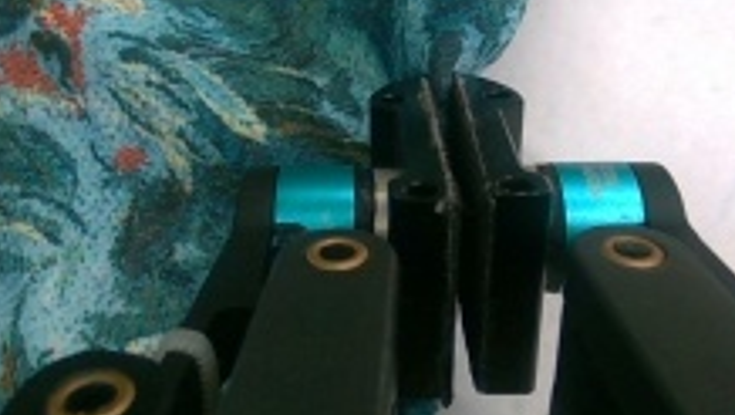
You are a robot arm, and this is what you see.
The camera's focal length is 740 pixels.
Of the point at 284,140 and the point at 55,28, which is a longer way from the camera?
the point at 55,28
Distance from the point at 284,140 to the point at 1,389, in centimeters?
around 6.0 cm
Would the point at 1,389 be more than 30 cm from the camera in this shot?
no
